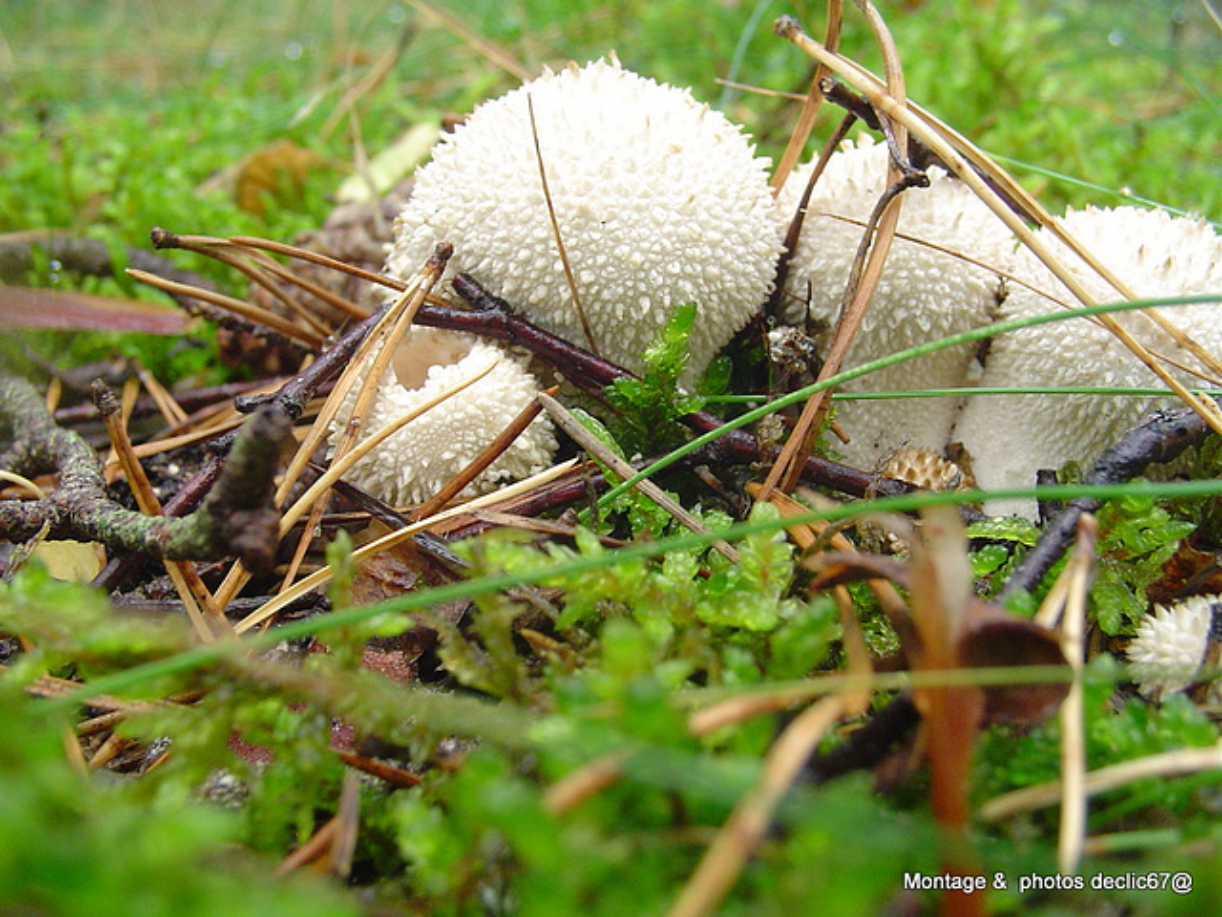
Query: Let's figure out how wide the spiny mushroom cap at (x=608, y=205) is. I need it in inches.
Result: ~1.5 inches
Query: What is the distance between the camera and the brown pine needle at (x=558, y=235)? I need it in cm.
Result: ~12.2 centimeters
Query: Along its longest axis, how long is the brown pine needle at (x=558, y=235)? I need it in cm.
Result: ~2.8 centimeters
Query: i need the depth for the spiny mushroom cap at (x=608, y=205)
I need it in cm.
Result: ~12.1 centimeters
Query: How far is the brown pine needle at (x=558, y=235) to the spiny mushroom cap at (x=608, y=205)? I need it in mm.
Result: ~6 millimeters
